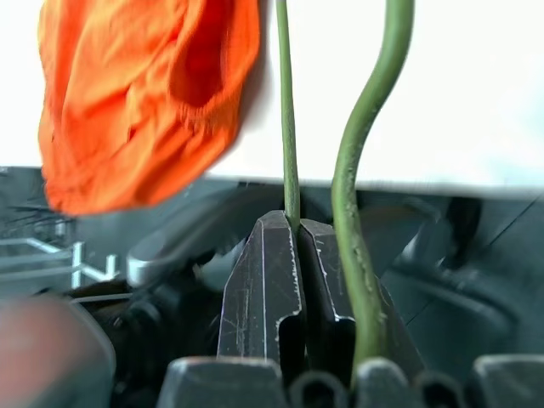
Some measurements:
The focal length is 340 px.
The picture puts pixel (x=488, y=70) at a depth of 14.3 centimeters.
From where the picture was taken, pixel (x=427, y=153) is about 15.9 centimeters away.
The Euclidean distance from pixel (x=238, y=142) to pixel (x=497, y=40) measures 15.1 centimeters.
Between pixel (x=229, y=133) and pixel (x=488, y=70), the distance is 14.6 centimeters.
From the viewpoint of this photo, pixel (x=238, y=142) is 23.1 centimeters away.
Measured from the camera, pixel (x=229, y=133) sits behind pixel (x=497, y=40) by 8.4 centimeters.
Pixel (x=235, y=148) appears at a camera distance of 23.3 centimeters.
